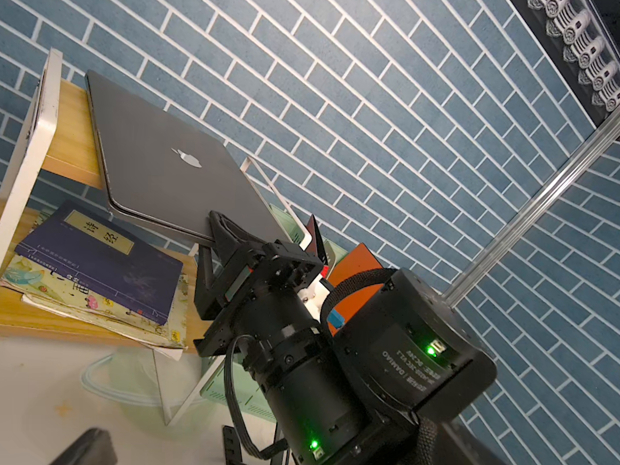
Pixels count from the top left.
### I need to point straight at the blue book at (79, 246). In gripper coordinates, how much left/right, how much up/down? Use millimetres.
left by 240 millimetres; down by 133 millimetres

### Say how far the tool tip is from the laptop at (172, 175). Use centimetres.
23.3 centimetres

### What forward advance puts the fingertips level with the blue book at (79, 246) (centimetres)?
32.7 centimetres

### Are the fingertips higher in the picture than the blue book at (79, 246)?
no

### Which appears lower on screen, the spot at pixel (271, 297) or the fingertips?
the fingertips

